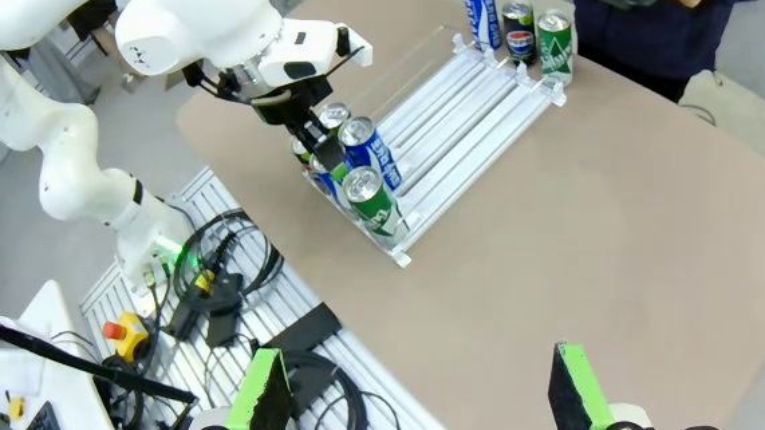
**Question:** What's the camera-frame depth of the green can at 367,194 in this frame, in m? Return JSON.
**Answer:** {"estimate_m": 0.592}

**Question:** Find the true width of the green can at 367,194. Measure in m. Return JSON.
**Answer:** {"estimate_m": 0.047}

